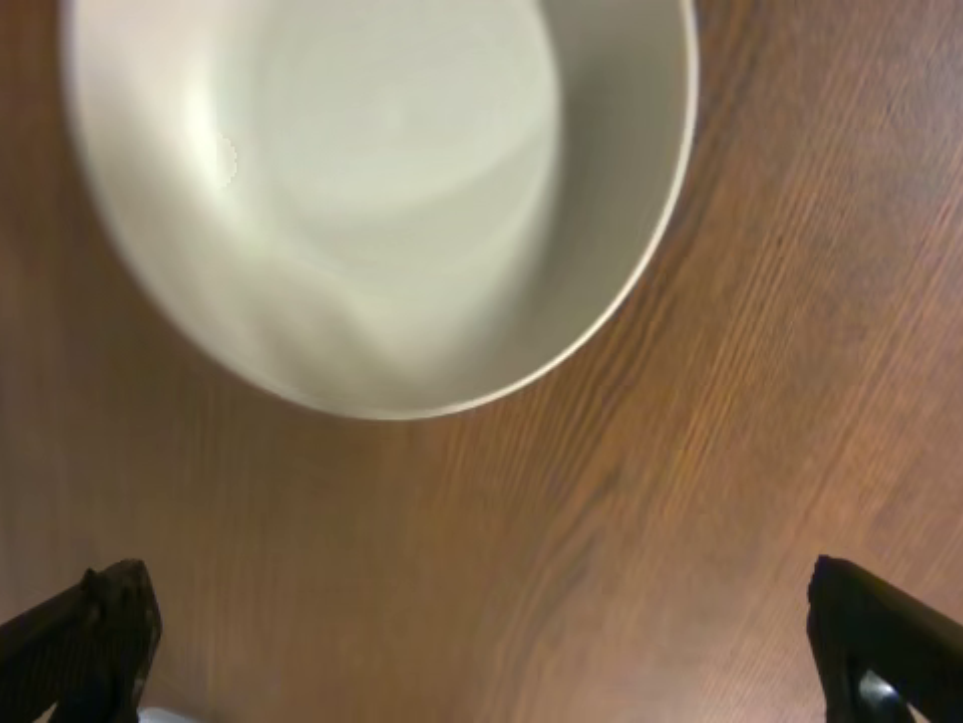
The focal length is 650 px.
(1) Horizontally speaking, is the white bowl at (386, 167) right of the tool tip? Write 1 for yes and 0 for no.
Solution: 0
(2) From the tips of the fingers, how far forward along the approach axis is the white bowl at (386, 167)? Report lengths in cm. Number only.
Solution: 18.5
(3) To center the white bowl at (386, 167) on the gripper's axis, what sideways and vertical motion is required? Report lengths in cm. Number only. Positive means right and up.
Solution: -3.2, 3.4
